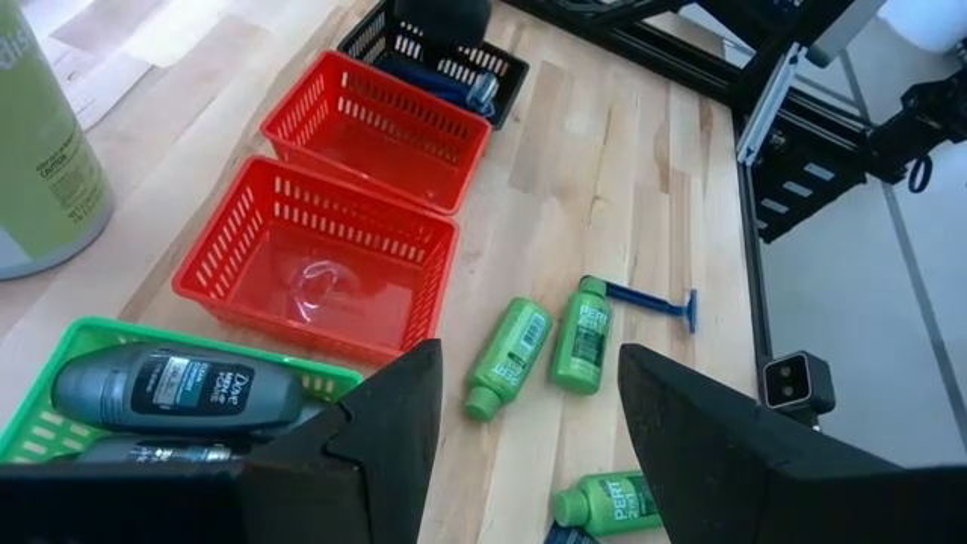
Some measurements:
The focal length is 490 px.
Estimate the offset from the camera to the green mini bottle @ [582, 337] in cm, expressed along x right, y forward, z up.
7.4, 38.1, -4.8
